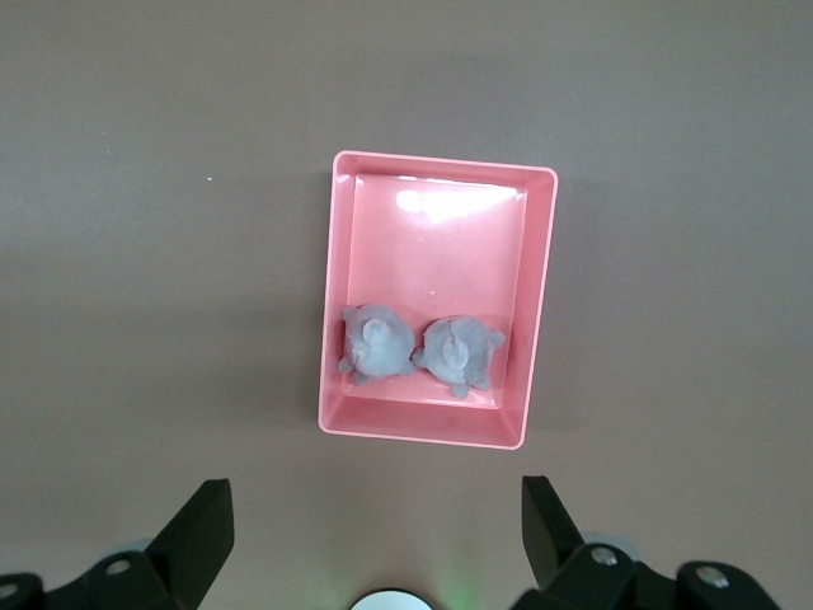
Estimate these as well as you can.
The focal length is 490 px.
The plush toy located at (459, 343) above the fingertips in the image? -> yes
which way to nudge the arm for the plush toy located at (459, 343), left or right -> right
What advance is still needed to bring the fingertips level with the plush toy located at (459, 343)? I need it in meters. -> 0.415
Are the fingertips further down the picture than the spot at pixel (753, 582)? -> no
